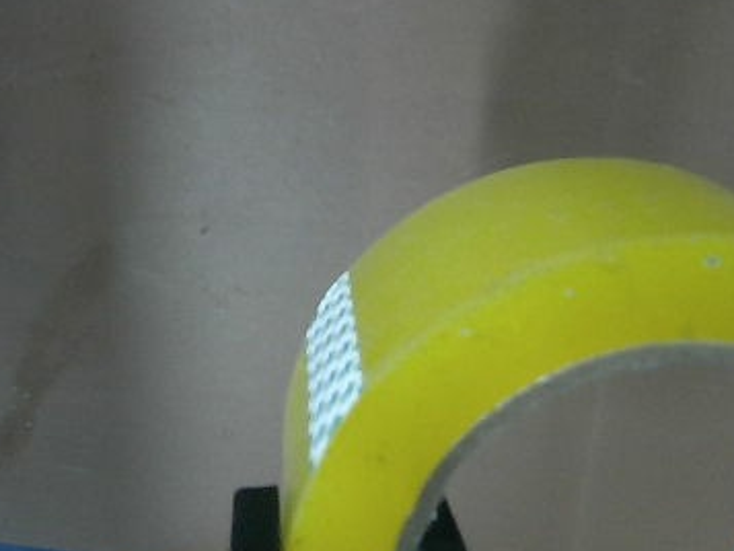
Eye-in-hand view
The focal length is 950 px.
In this image, the depth of the point at x=584, y=103 is roughly 0.259 metres.
The image puts the point at x=527, y=488 at a depth of 0.307 metres.
Going straight from the point at x=543, y=297 to the point at x=584, y=103 covers 0.152 metres.
The camera sees the point at x=453, y=403 at a depth of 0.124 metres.
The point at x=114, y=255 sits 0.283 metres from the camera.
